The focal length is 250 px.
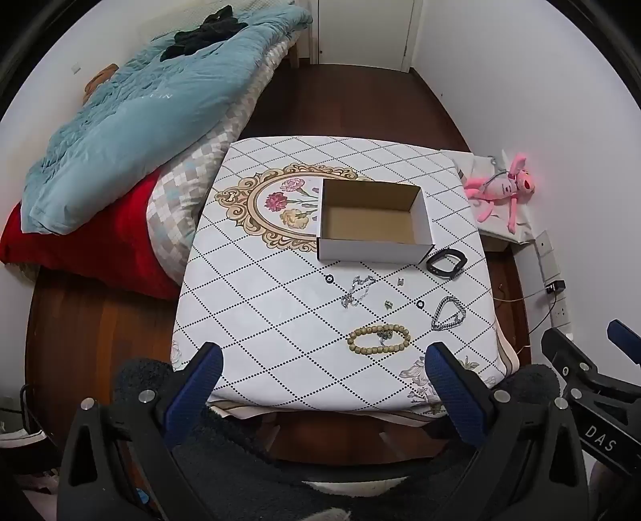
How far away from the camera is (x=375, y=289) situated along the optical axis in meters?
0.392

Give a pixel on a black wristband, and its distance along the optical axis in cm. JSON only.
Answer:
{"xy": [446, 262], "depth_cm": 41.3}

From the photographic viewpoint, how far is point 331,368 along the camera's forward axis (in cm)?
34.3

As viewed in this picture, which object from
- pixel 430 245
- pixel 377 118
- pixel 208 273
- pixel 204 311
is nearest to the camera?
pixel 430 245

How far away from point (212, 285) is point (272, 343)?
0.145m

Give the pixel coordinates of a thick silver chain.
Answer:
(448, 313)

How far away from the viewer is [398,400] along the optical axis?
0.322 meters

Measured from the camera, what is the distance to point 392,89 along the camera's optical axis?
1501 millimetres

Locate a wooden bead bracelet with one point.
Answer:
(378, 340)

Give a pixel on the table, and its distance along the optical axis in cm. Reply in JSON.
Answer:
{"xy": [261, 288], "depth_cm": 39.1}

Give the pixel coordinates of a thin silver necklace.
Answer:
[356, 291]

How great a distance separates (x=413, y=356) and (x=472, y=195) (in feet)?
2.461

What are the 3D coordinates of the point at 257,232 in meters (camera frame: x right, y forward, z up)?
(-0.118, 0.433, 0.072)

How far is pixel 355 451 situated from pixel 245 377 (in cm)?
56.0

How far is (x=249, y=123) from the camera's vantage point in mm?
1262

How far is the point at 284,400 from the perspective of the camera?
12.75 inches

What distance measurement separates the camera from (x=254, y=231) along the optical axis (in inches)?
17.05

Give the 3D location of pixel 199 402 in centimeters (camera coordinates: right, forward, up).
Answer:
(-4.9, 8.0, -5.3)

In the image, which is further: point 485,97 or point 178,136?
point 485,97

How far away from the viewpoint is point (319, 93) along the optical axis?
1.430 meters

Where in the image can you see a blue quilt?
[132,120]

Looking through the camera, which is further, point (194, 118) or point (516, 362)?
point (194, 118)

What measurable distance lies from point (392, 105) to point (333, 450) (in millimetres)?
1951
